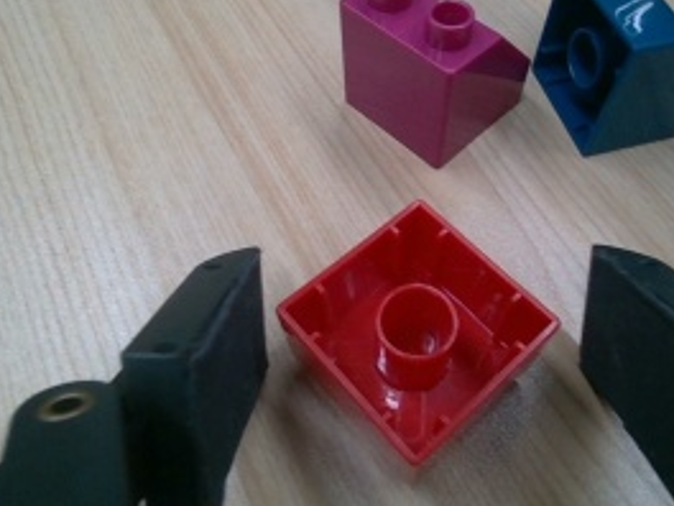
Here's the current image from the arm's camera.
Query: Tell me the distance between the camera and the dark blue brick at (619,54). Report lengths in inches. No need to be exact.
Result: 4
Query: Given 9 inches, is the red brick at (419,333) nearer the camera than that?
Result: Yes.
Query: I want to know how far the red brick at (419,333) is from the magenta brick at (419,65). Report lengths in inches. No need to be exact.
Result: 2
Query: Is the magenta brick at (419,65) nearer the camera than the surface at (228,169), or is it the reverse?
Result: magenta brick at (419,65)
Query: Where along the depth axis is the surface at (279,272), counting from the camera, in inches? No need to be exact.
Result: 5
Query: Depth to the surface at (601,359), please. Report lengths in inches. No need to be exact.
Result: 3
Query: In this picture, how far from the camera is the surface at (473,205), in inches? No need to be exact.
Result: 5
